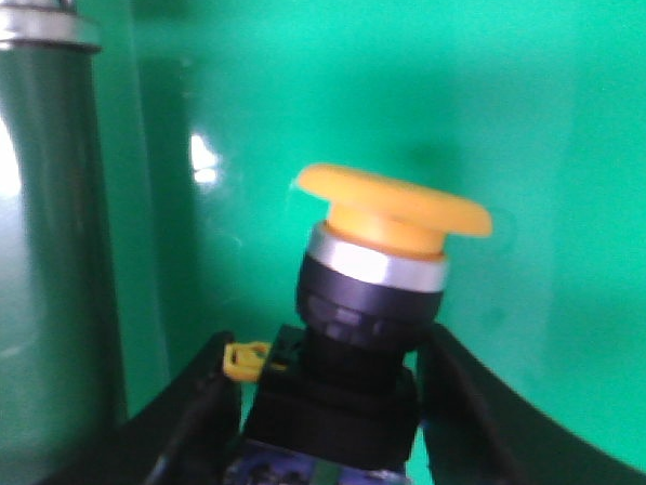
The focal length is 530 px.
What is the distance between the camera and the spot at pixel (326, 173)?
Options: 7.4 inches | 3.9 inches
3.9 inches
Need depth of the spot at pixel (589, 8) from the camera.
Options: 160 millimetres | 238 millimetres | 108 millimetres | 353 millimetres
160 millimetres
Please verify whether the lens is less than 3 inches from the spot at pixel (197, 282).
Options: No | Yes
No
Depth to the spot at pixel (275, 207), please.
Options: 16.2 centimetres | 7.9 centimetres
16.2 centimetres
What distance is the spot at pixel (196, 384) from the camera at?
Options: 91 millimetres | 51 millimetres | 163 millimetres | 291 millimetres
91 millimetres
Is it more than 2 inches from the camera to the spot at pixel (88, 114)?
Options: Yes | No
Yes
